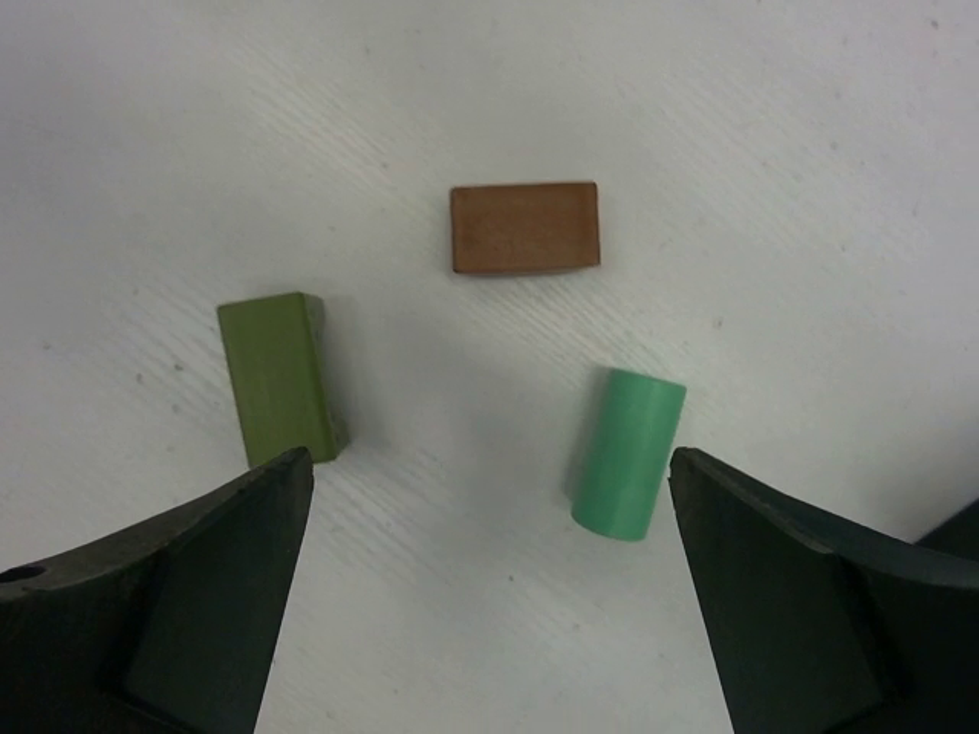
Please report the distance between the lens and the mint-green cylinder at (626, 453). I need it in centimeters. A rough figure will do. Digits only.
21
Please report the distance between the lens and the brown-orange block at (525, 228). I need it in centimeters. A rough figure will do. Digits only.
20
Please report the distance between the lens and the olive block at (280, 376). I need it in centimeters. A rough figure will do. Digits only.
20
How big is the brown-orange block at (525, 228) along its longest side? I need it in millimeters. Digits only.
49
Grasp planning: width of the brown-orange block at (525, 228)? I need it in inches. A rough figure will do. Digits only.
1
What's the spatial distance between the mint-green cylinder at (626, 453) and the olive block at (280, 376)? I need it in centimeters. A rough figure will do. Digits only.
12
